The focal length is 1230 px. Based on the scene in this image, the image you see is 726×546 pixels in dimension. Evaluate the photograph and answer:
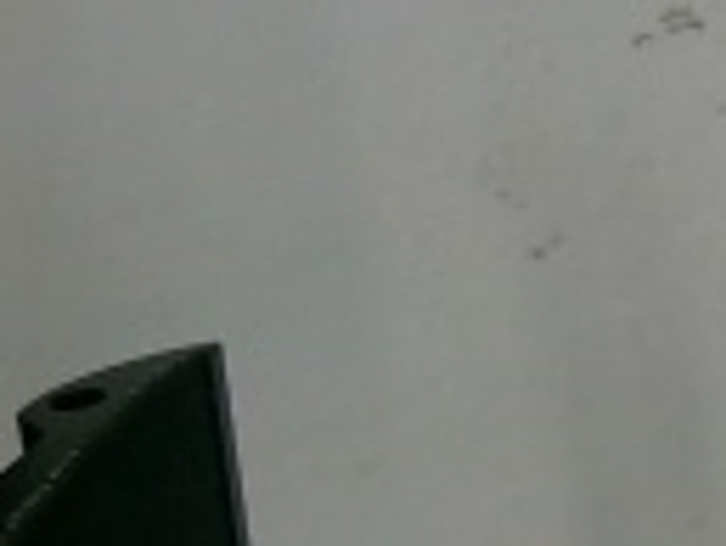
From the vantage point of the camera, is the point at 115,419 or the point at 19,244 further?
the point at 19,244

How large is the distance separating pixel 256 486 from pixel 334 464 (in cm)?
1.6

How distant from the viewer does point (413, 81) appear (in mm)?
272

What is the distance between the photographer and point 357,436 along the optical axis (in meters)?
0.255

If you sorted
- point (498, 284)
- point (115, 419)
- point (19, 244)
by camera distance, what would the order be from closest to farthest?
point (115, 419)
point (498, 284)
point (19, 244)

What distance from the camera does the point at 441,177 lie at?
0.266 meters

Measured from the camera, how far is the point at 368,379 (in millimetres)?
258

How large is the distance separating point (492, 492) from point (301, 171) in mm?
80

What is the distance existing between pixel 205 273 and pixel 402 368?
0.046 metres

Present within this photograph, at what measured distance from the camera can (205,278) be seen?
0.886 ft

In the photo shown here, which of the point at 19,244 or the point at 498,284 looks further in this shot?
the point at 19,244

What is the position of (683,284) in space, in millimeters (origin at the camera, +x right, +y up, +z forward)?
(66, -2, 249)

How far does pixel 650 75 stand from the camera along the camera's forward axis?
0.859ft

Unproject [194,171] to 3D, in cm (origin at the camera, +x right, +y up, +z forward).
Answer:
(-3.3, 2.1, 27.7)

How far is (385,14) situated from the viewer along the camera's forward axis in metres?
0.277

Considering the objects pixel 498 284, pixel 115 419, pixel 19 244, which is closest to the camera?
pixel 115 419

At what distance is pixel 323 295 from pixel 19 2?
0.095 metres

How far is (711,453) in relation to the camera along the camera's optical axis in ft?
0.786

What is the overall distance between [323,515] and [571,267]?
71 mm

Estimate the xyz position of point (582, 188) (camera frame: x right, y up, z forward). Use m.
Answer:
(0.046, 0.018, 0.259)

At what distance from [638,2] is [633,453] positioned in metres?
0.100

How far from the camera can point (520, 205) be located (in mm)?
261

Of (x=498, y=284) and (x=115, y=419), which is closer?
(x=115, y=419)
